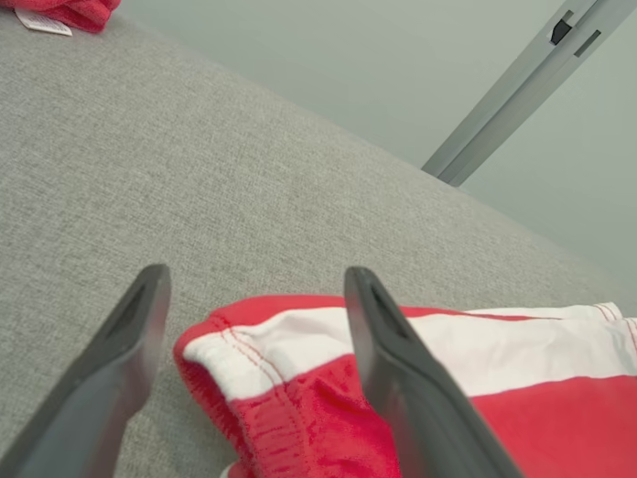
How much farther from the viewer is the surface at column 602, row 445 than the surface at column 124, row 333, in meters?

0.141

Assess if the surface at column 532, row 442 is at a larger distance from the camera than the surface at column 613, row 131. Yes or no?

no

please estimate depth for the surface at column 6, row 5
Answer in meters.

0.232

Pick the farther one: the surface at column 32, row 114 or the surface at column 150, row 455.

surface at column 32, row 114

how far is the surface at column 150, row 455 from the surface at column 124, row 333 in real life
Answer in meters.

0.068

